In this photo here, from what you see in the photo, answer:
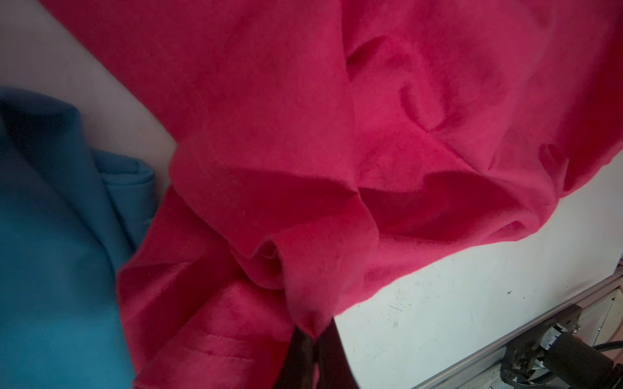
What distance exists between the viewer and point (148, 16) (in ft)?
0.26

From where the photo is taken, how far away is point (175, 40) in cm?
8.3

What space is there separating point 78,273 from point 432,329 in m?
0.28

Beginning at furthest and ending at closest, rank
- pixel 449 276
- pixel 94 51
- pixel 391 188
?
pixel 449 276 > pixel 391 188 > pixel 94 51

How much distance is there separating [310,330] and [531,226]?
0.25 meters

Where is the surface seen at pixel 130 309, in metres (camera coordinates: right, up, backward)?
(-0.082, -0.050, -0.099)

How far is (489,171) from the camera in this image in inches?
6.00

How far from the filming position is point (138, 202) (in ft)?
0.31

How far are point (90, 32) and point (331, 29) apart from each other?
86 millimetres

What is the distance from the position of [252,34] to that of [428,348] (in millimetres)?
305

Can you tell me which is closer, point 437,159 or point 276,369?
point 276,369

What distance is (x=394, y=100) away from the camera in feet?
0.34

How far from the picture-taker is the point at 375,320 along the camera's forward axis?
19.0 cm

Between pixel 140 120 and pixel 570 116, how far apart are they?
0.32 metres

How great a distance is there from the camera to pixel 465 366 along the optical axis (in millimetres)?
283

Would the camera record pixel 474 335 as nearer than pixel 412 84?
No

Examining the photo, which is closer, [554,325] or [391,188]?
[391,188]

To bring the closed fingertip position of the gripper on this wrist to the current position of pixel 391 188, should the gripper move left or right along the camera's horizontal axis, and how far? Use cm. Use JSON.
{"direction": "right", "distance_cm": 4.8}

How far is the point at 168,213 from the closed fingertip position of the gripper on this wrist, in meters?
0.08

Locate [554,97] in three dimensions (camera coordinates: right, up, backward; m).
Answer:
(0.193, 0.070, -0.174)

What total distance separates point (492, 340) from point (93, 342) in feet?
1.35

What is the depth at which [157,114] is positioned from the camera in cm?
9.1

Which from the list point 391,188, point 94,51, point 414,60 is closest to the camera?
point 94,51

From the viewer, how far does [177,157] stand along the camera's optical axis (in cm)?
9.3

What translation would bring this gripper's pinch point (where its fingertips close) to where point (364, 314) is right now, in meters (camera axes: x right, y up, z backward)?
(0.044, -0.045, -0.088)

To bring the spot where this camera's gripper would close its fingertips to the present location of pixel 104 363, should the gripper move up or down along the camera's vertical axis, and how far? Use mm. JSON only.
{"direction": "down", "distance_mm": 26}

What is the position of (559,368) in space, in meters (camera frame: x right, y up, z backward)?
(0.361, -0.243, -0.319)
